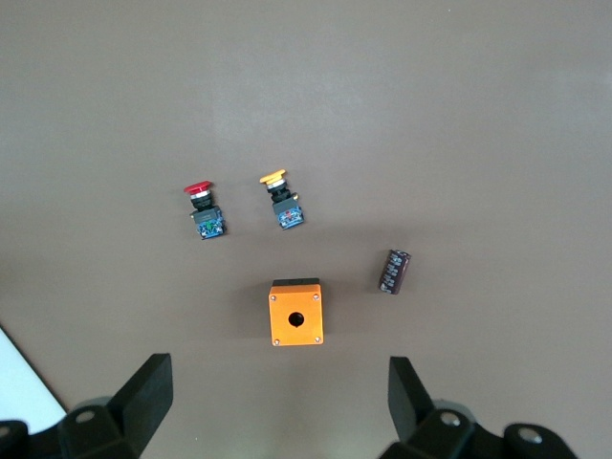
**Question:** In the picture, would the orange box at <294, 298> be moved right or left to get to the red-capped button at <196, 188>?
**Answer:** left

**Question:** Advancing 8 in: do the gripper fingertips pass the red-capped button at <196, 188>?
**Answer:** no

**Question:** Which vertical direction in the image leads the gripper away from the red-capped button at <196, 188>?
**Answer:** down

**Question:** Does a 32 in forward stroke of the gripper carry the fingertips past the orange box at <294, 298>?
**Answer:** yes

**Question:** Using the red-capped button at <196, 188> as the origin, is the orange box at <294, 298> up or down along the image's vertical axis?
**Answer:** down

